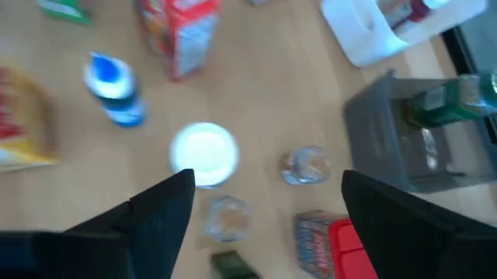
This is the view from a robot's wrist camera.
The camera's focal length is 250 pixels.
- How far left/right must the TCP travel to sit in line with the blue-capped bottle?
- left 10.7 centimetres
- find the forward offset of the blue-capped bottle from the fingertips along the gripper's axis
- approx. 8.4 centimetres
